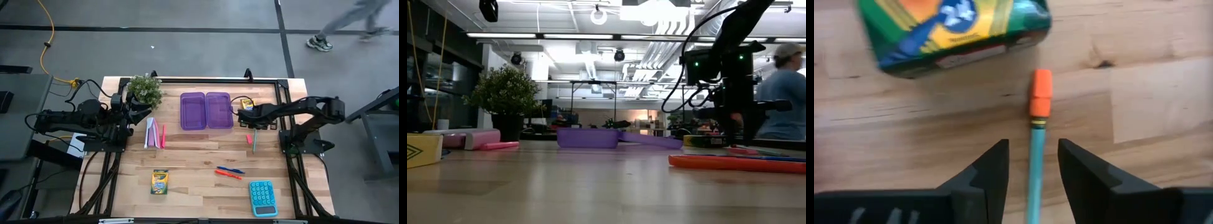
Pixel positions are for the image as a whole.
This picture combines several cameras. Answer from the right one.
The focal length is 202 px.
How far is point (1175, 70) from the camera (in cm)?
11.9
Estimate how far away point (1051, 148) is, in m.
0.117
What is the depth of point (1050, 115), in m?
0.116
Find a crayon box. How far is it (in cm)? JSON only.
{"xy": [958, 27], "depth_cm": 8.1}
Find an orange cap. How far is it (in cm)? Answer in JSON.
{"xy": [1039, 93], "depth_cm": 11.0}
